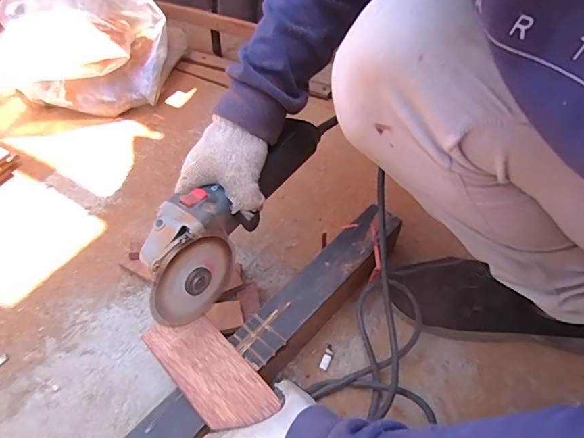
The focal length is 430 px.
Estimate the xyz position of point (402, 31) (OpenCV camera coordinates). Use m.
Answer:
(0.068, -0.119, 0.279)

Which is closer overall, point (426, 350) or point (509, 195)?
point (509, 195)

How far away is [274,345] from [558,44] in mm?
355

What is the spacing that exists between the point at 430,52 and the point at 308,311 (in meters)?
0.30

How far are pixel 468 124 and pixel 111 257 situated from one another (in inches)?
19.69

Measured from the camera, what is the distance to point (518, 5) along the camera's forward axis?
0.22 meters

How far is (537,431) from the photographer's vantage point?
0.740ft

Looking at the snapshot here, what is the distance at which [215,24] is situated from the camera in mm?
901

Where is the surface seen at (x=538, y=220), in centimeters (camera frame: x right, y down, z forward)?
(19.4, 0.1, 37.3)

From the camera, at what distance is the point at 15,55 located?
829 millimetres

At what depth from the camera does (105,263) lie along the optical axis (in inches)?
23.34

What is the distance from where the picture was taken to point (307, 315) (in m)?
0.48

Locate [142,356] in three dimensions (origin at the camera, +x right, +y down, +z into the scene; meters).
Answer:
(-0.182, 0.165, 0.509)

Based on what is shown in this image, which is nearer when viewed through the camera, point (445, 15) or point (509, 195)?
point (445, 15)

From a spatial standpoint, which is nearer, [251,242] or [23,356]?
[23,356]

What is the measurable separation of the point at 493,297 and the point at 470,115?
292 mm

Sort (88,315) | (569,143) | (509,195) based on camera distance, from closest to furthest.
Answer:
(569,143) < (509,195) < (88,315)

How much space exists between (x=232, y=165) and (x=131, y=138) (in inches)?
16.93

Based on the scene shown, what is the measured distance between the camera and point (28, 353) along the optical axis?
0.50 metres

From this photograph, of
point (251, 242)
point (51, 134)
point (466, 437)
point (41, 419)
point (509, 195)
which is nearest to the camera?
point (466, 437)

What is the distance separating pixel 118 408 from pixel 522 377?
1.477 ft

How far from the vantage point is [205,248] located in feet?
1.34

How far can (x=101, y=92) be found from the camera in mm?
825
